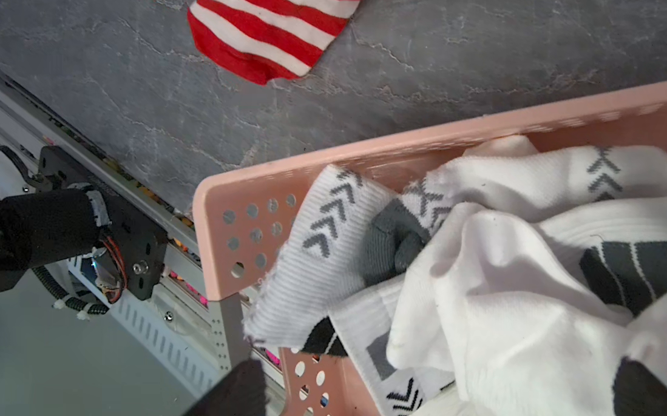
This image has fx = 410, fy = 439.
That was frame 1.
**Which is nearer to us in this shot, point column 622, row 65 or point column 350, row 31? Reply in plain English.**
Of point column 622, row 65 and point column 350, row 31, the one in front from the camera's view is point column 622, row 65.

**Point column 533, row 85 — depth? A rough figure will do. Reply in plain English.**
Point column 533, row 85 sits 8 inches from the camera.

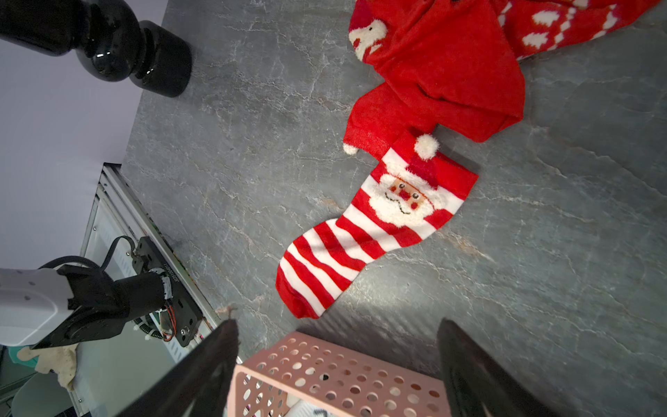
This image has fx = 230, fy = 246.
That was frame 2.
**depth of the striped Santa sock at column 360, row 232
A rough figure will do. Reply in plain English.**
The depth of the striped Santa sock at column 360, row 232 is 9 inches.

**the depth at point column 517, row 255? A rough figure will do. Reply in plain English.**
The z-distance from the camera to point column 517, row 255 is 7 inches.

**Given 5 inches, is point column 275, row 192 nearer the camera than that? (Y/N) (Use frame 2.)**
N

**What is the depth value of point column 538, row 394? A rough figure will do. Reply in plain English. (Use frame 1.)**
The depth at point column 538, row 394 is 6 inches.

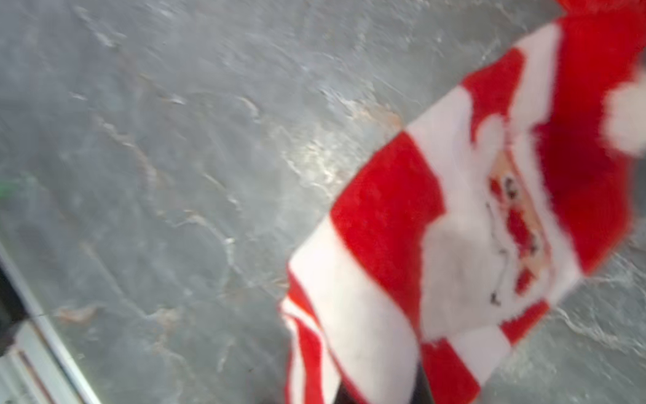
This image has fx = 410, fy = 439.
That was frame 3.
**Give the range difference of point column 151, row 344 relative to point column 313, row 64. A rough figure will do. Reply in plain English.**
The front-to-back separation from point column 313, row 64 back to point column 151, row 344 is 4 inches.

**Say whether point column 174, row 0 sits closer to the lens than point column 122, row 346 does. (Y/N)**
Y

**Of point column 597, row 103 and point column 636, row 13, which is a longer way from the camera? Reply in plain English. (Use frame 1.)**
From the camera's viewpoint, the farther of point column 597, row 103 and point column 636, row 13 is point column 636, row 13.

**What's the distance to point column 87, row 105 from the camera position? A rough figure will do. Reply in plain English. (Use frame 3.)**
The camera sees point column 87, row 105 at a depth of 9 inches.

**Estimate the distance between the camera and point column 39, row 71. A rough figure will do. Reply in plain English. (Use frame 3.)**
Point column 39, row 71 appears at a camera distance of 10 inches.

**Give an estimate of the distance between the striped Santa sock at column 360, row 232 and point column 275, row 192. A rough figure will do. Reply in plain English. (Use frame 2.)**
A straight line from the striped Santa sock at column 360, row 232 to point column 275, row 192 would be 5 inches long.

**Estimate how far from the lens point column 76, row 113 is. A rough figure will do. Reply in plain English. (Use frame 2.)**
The distance from the camera to point column 76, row 113 is 17 inches.

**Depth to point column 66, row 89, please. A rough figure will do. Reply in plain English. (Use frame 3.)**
The depth of point column 66, row 89 is 10 inches.

